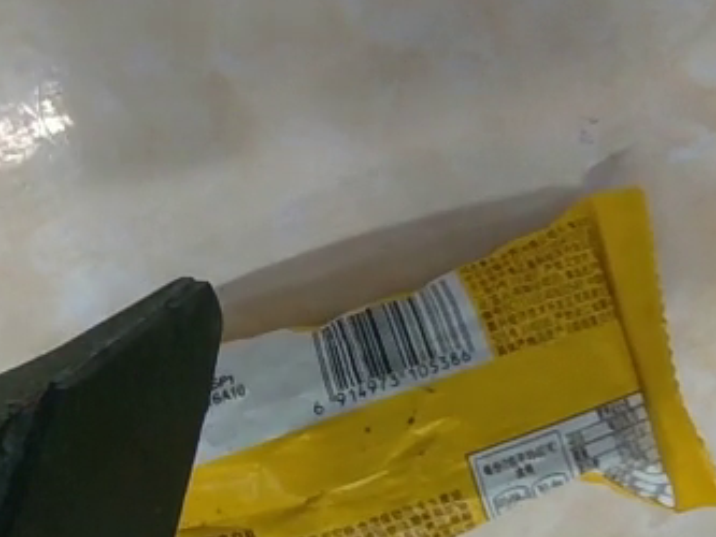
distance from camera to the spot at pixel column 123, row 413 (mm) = 116
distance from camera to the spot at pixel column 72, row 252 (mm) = 183
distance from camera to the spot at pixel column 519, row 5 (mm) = 173
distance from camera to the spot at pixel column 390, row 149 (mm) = 182
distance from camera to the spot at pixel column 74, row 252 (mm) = 183
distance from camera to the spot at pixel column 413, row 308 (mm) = 176
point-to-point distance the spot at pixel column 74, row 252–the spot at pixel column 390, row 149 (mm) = 62
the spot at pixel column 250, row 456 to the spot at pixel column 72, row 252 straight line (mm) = 51
